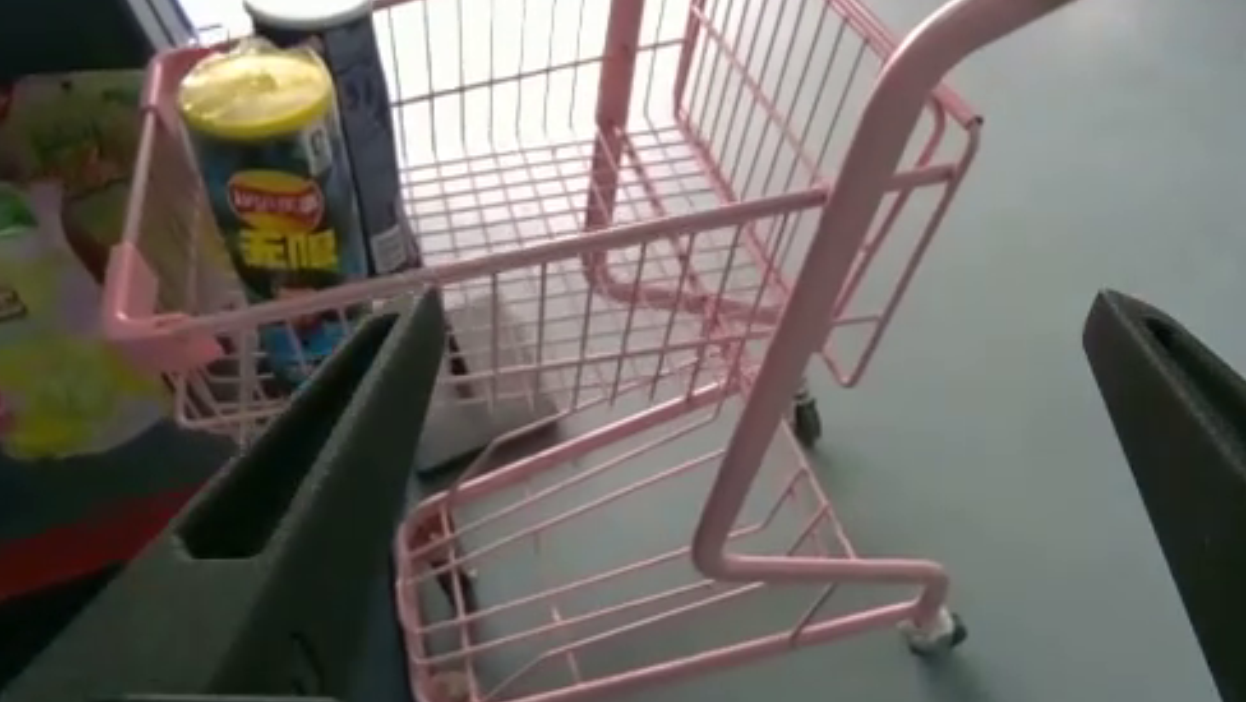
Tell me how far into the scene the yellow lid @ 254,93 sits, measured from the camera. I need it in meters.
0.389 meters.
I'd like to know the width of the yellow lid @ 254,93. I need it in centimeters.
6.7 centimeters.
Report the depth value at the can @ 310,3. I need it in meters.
0.470 meters.
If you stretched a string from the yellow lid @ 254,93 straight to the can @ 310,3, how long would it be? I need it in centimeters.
11.1 centimeters.
